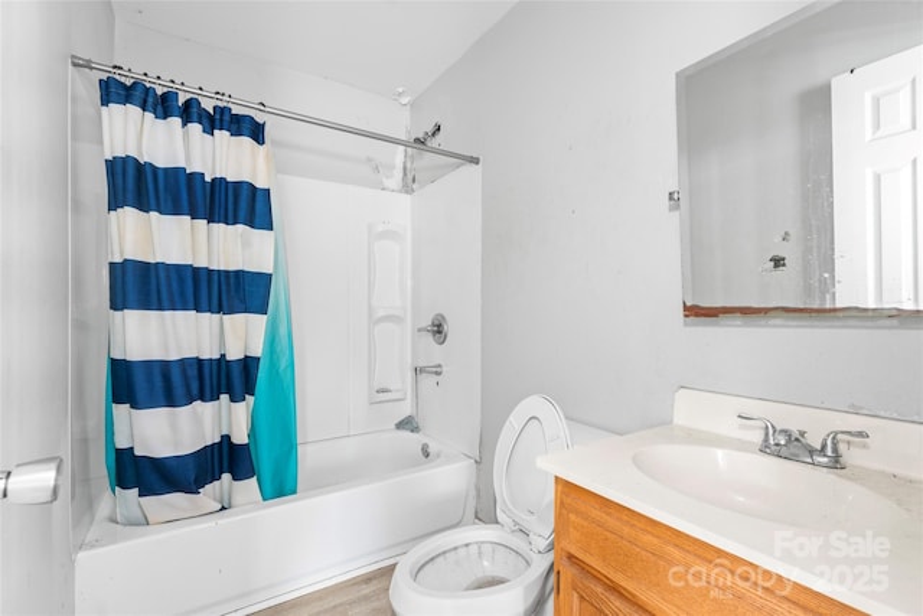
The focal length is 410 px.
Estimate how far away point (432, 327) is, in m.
2.262
